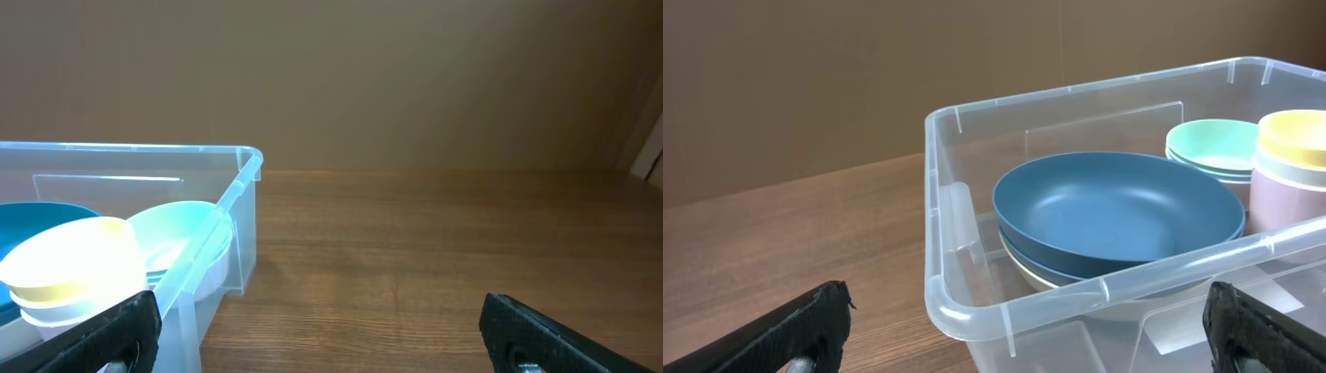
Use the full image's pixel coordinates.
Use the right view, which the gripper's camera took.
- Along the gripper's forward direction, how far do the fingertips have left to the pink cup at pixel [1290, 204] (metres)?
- 0.166 m
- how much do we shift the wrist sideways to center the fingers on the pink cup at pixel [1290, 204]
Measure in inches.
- 7.8 in to the right
